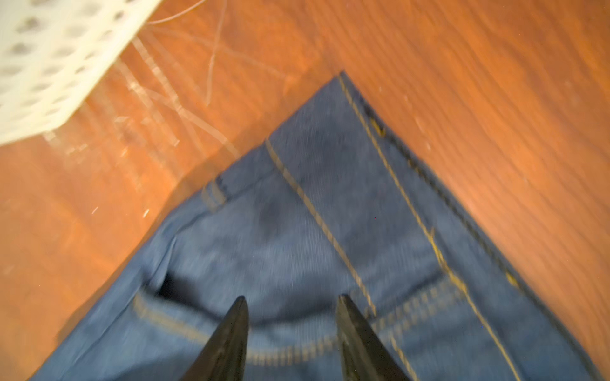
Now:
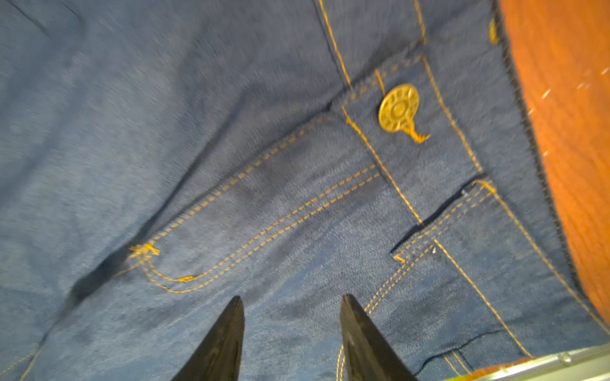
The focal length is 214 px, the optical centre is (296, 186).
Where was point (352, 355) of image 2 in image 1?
on the gripper
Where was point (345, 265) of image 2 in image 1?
out of view
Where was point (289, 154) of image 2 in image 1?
out of view
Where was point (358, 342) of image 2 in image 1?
on the gripper
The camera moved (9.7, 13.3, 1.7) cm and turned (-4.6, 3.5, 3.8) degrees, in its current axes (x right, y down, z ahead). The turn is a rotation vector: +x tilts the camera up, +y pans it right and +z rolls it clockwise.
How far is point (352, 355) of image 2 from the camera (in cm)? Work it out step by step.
Match in image 1: it moves with the camera, so can't triangulate
Estimated depth: about 8.1 cm
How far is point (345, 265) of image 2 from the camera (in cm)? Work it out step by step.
Match in image 1: out of view, so can't triangulate
Estimated depth: about 14.0 cm
